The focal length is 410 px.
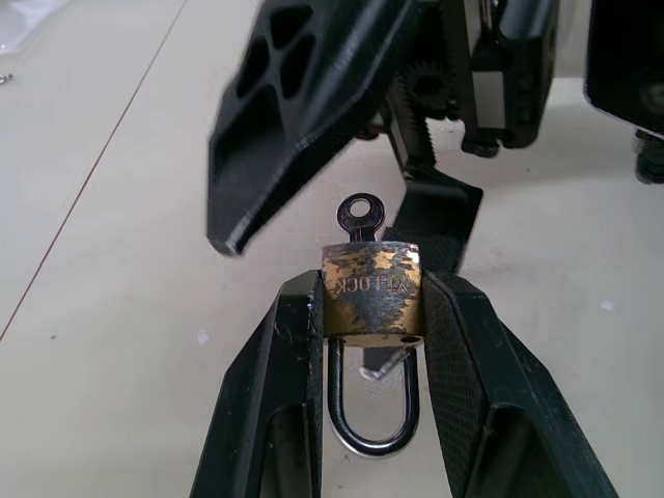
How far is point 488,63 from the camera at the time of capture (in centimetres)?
9.0

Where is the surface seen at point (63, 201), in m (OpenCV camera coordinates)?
(-0.161, -0.029, 0.243)

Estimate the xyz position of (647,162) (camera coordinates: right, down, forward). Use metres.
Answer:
(0.093, -0.026, 0.119)

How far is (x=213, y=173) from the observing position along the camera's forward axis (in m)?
0.08

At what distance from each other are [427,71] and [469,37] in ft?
0.04

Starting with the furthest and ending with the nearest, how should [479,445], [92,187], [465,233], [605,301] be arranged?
[92,187], [605,301], [465,233], [479,445]

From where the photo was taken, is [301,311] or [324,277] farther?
[324,277]

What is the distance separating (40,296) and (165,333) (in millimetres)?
73

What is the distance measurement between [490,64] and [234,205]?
64 millimetres

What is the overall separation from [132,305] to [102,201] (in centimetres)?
8.5

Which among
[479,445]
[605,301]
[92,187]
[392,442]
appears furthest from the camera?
[92,187]

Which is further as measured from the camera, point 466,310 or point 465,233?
point 465,233

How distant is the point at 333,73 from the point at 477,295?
0.153ft

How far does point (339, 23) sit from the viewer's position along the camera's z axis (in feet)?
0.20

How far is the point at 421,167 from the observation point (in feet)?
0.42

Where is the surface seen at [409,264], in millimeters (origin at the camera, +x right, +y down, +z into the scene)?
(18, 3, 97)

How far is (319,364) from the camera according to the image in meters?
0.07

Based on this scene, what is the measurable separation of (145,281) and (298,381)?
164mm

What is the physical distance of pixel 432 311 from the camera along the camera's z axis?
0.09 meters

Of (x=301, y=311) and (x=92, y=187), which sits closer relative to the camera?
(x=301, y=311)

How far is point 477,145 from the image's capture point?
111 mm

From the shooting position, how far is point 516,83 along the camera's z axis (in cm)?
9.2

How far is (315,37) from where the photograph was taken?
0.06 meters
